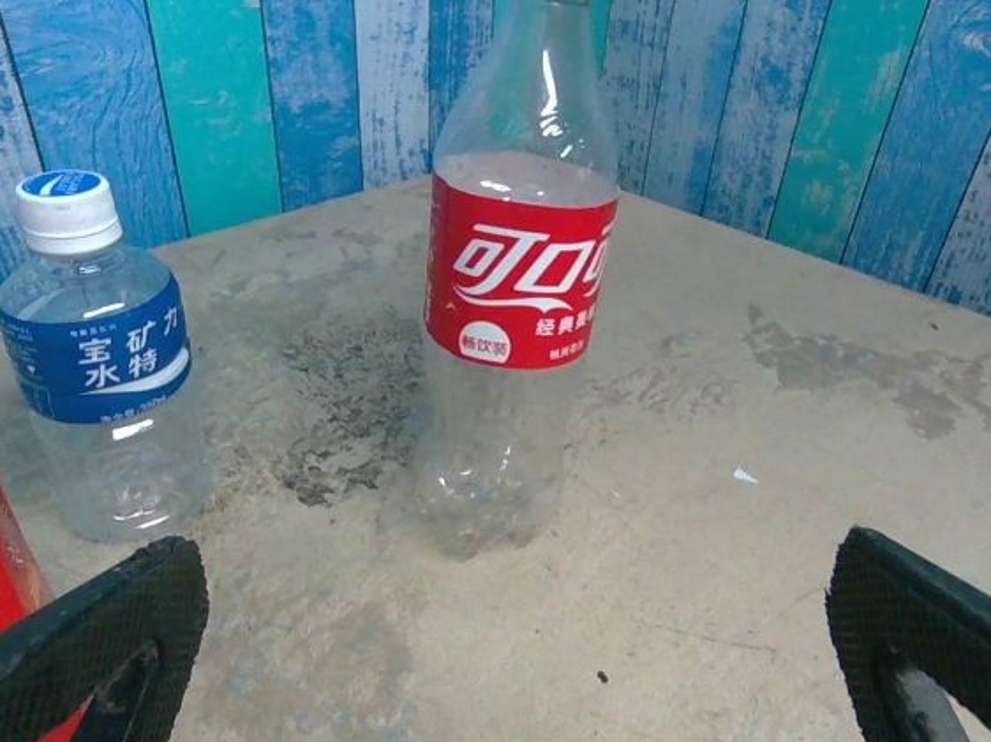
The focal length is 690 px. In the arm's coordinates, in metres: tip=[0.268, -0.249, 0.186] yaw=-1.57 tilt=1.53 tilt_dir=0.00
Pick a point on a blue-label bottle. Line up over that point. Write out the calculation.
Blue-label bottle: pixel (90, 314)
Where the gripper would land: below the image
Offset right in the image ≈ -0.153 m
Offset up in the image ≈ 0.153 m
Image right, in the arm's axes = (cos(yaw), sin(yaw)) = (cos(-1.57), sin(-1.57)) = (0.001, -1.000)
Image up, in the arm's axes = (-sin(yaw), cos(yaw)) = (1.000, 0.001)
Move = offset right * image right + offset up * image up = -0.153 * (0.001, -1.000) + 0.153 * (1.000, 0.001) = (0.153, 0.153) m
Goal = tip + move = (0.268, -0.249) + (0.153, 0.153) = (0.421, -0.096) m
Distance to move = sqrt(0.153^2 + 0.153^2) = 0.216 m
Already lined up (within 0.02 m)? 0.216 >= 0.02, so no
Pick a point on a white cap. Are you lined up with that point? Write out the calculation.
White cap: pixel (67, 207)
Where the gripper would land: below the image
Offset right in the image ≈ -0.157 m
Offset up in the image ≈ 0.162 m
Image right, in the arm's axes = (cos(yaw), sin(yaw)) = (cos(-1.57), sin(-1.57)) = (0.001, -1.000)
Image up, in the arm's axes = (-sin(yaw), cos(yaw)) = (1.000, 0.001)
Move = offset right * image right + offset up * image up = -0.157 * (0.001, -1.000) + 0.162 * (1.000, 0.001) = (0.162, 0.157) m
Goal = tip + move = (0.268, -0.249) + (0.162, 0.157) = (0.430, -0.092) m
Distance to move = sqrt(0.162^2 + 0.157^2) = 0.226 m
Lined up (within 0.02 m)? 0.226 >= 0.02, so no
